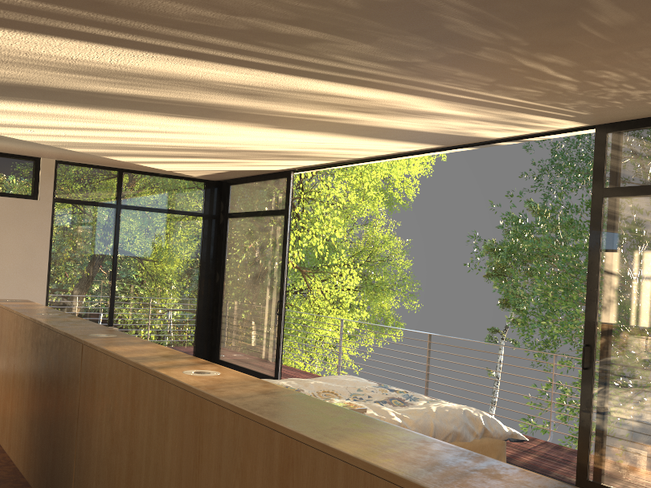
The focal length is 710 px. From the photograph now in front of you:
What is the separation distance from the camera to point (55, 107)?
266 cm

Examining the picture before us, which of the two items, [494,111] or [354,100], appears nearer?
[354,100]

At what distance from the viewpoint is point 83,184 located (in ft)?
28.7

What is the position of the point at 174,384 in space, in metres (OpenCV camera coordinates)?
(-0.53, 0.50, 2.52)

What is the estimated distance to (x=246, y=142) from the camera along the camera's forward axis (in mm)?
4487

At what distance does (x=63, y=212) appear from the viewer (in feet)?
28.2

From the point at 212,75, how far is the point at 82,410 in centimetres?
198

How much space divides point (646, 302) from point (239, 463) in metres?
3.23

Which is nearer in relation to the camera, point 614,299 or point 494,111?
point 494,111

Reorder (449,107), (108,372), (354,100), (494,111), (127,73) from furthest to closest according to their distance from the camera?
(494,111)
(449,107)
(108,372)
(354,100)
(127,73)

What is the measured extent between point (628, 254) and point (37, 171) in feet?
21.8

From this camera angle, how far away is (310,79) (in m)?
2.39

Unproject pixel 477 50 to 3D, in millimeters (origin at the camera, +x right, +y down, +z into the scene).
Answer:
(446, -567, 2075)

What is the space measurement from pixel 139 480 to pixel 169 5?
6.35ft

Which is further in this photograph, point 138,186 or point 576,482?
point 138,186

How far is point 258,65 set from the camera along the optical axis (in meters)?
2.11

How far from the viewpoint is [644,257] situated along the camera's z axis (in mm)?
4400

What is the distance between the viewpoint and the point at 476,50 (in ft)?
6.81

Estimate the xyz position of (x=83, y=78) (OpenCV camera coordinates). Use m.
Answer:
(-0.72, -0.49, 2.15)

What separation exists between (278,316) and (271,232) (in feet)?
3.35

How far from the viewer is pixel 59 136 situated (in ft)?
11.8

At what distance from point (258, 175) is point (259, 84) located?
6.39m

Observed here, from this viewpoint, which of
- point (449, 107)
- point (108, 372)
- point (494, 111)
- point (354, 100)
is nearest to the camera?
point (354, 100)
